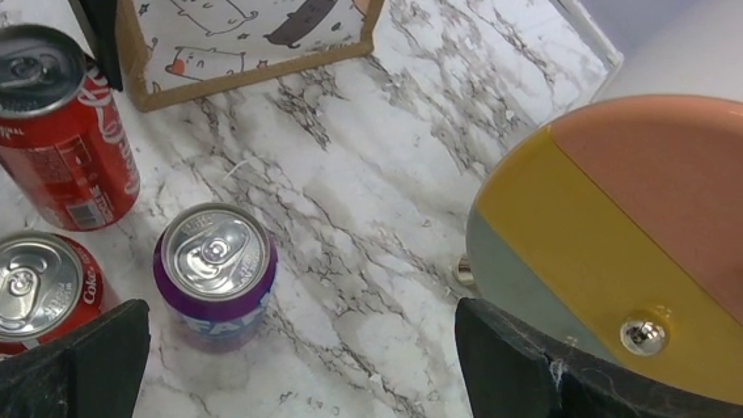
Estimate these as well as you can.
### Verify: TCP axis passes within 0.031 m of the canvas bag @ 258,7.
No.

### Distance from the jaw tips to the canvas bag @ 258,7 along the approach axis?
0.280 m in the pointing direction.

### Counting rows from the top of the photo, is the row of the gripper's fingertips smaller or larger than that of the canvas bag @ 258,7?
The row number is larger for the gripper's fingertips.

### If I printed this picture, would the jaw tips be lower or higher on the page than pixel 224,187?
In the picture, the jaw tips appear lower than pixel 224,187.

